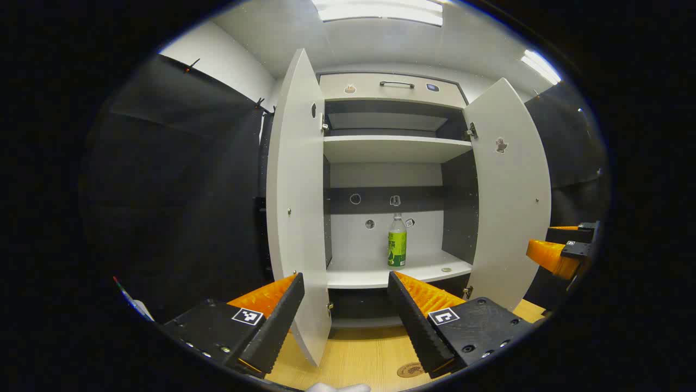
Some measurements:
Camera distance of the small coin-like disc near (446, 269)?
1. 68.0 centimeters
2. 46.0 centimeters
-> 2. 46.0 centimeters
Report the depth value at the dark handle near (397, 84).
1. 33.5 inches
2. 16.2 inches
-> 2. 16.2 inches
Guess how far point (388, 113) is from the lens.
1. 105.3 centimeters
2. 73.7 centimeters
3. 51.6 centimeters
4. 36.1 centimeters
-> 3. 51.6 centimeters
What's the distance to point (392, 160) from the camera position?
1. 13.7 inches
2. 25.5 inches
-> 2. 25.5 inches
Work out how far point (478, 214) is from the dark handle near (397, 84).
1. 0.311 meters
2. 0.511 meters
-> 2. 0.511 meters
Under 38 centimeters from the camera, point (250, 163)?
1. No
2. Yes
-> 1. No
